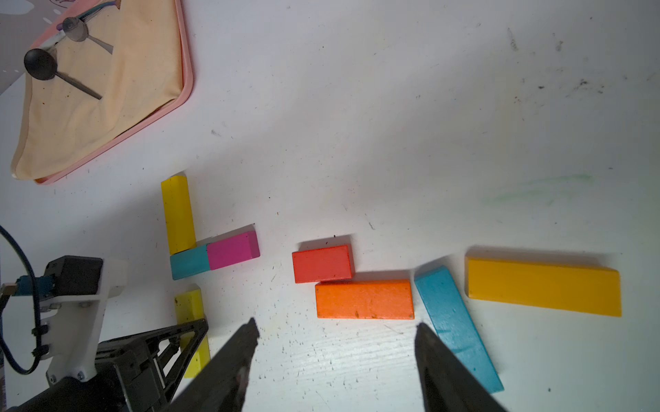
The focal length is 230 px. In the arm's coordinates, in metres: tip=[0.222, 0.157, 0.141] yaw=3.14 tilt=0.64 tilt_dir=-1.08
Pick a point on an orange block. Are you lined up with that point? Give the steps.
Orange block: pixel (364, 299)
Spot straight below the gripper: (377, 274)
Gap right in the picture ≈ -0.009 m
Gap up in the picture ≈ -0.018 m
Picture right, in the arm's axes = (cos(yaw), sin(yaw)) = (cos(3.14), sin(3.14)) = (-1.000, 0.002)
Picture up, in the arm's axes = (-sin(yaw), cos(yaw)) = (-0.002, -1.000)
Move = gap right * picture right + gap up * picture up = -0.009 * (-1.000, 0.002) + (-0.018) * (-0.002, -1.000) = (0.009, 0.018) m
New position = tip + move = (0.222, 0.157) + (0.009, 0.018) = (0.231, 0.175) m
Length of the move = sqrt(0.009^2 + 0.018^2) = 0.02012 m
Lined up (within 0.02 m)? 0.02012 >= 0.02, so no
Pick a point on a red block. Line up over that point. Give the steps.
Red block: pixel (321, 263)
Spot straight below the gripper: (377, 274)
Gap right in the picture ≈ -0.051 m
Gap up in the picture ≈ 0.010 m
Picture right, in the arm's axes = (cos(yaw), sin(yaw)) = (cos(3.14), sin(3.14)) = (-1.000, 0.002)
Picture up, in the arm's axes = (-sin(yaw), cos(yaw)) = (-0.002, -1.000)
Move = gap right * picture right + gap up * picture up = -0.051 * (-1.000, 0.002) + 0.010 * (-0.002, -1.000) = (0.051, -0.010) m
New position = tip + move = (0.222, 0.157) + (0.051, -0.010) = (0.273, 0.147) m
Length of the move = sqrt(0.051^2 + (-0.010)^2) = 0.052 m
Already lined up (within 0.02 m)? 0.052 >= 0.02, so no
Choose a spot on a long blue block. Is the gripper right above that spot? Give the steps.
Long blue block: pixel (457, 324)
Spot straight below the gripper: (377, 274)
Gap right in the picture ≈ 0.066 m
Gap up in the picture ≈ -0.031 m
Picture right, in the arm's axes = (cos(yaw), sin(yaw)) = (cos(3.14), sin(3.14)) = (-1.000, 0.002)
Picture up, in the arm's axes = (-sin(yaw), cos(yaw)) = (-0.002, -1.000)
Move = gap right * picture right + gap up * picture up = 0.066 * (-1.000, 0.002) + (-0.031) * (-0.002, -1.000) = (-0.066, 0.031) m
New position = tip + move = (0.222, 0.157) + (-0.066, 0.031) = (0.156, 0.188) m
Length of the move = sqrt((-0.066)^2 + 0.031^2) = 0.073 m
Lined up (within 0.02 m)? 0.073 >= 0.02, so no
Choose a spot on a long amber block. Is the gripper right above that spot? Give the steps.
Long amber block: pixel (542, 287)
Spot straight below the gripper: (377, 274)
Gap right in the picture ≈ 0.122 m
Gap up in the picture ≈ 0.002 m
Picture right, in the arm's axes = (cos(yaw), sin(yaw)) = (cos(3.14), sin(3.14)) = (-1.000, 0.002)
Picture up, in the arm's axes = (-sin(yaw), cos(yaw)) = (-0.002, -1.000)
Move = gap right * picture right + gap up * picture up = 0.122 * (-1.000, 0.002) + 0.002 * (-0.002, -1.000) = (-0.122, -0.002) m
New position = tip + move = (0.222, 0.157) + (-0.122, -0.002) = (0.100, 0.155) m
Length of the move = sqrt((-0.122)^2 + (-0.002)^2) = 0.122 m
Lined up (within 0.02 m)? 0.122 >= 0.02, so no
